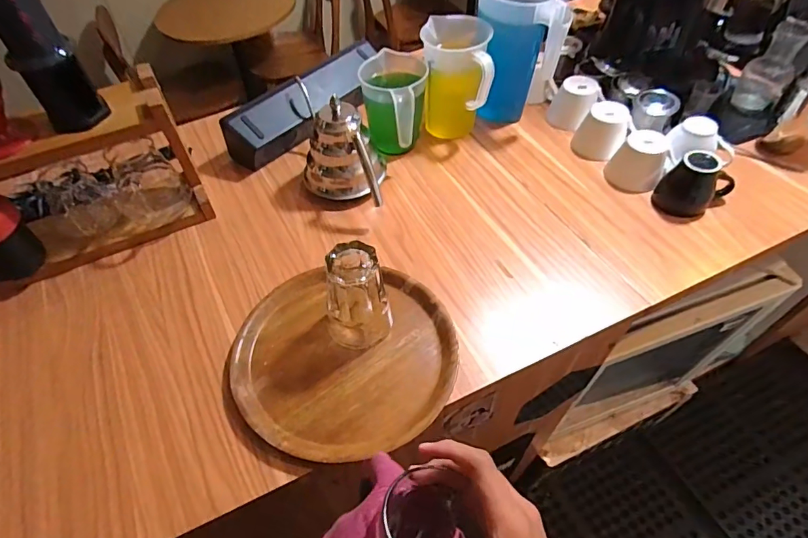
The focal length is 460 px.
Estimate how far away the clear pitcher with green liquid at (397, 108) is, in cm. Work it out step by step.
Edges: (395, 51), (382, 154)
True size ≈ 18.6 cm
Size in pixels = sqrt((395 - 382)^2 + (154 - 51)^2) = 104 px
Distance = focal length * true size / size in pixels = 460 * 18.6 / 104 = 82.3 cm
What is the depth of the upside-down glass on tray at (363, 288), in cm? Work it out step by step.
Edges: (344, 242), (365, 349)
True size ≈ 14.0 cm
Size in pixels = sqrt((365 - 344)^2 + (349 - 242)^2) = 109 px
Distance = focal length * true size / size in pixels = 460 * 14.0 / 109 = 59.1 cm
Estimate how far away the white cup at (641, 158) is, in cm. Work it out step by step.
Edges: (662, 134), (618, 190)
True size ≈ 11.8 cm
Size in pixels = sqrt((662 - 618)^2 + (190 - 134)^2) = 71 px
Distance = focal length * true size / size in pixels = 460 * 11.8 / 71 = 76.5 cm
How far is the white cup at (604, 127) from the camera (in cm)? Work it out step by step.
Edges: (621, 103), (584, 159)
True size ≈ 11.7 cm
Size in pixels = sqrt((621 - 584)^2 + (159 - 103)^2) = 67 px
Distance = focal length * true size / size in pixels = 460 * 11.7 / 67 = 80.3 cm
